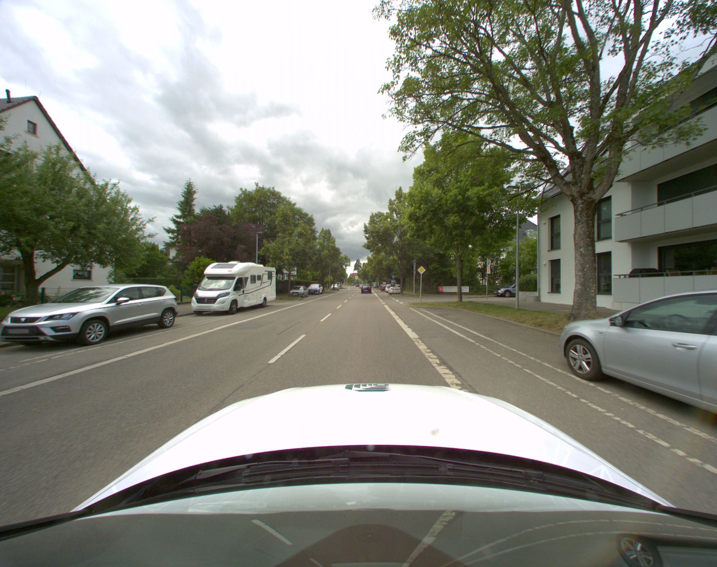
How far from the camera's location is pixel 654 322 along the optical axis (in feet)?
10.9

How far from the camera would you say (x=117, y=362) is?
5420 mm

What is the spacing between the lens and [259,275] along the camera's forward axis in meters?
17.6

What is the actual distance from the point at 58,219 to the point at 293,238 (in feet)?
56.7

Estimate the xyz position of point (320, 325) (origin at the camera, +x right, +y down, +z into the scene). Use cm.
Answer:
(-161, 162, 1010)

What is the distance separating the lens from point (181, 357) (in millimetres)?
5778

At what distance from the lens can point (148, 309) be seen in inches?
351

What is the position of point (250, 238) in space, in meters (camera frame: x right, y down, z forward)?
(-12.49, -4.71, 29.71)

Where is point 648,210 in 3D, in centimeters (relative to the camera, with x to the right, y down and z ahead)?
(1192, -294, 1120)

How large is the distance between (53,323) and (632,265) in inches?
825

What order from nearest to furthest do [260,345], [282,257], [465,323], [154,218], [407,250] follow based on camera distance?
[260,345]
[465,323]
[154,218]
[282,257]
[407,250]

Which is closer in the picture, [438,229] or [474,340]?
[474,340]

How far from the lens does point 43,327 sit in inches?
259

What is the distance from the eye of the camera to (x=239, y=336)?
26.6 ft

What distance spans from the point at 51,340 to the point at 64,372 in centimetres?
283

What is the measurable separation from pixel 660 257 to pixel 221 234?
1225 inches

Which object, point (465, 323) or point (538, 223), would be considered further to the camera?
point (538, 223)

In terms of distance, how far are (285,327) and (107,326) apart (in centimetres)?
488

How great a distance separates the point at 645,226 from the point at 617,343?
11.9 meters

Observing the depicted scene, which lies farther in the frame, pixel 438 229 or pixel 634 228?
pixel 438 229

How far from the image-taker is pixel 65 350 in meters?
6.54

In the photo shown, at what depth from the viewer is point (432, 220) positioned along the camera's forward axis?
16312 millimetres

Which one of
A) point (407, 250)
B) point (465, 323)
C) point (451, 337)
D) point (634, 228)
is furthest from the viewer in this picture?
point (407, 250)
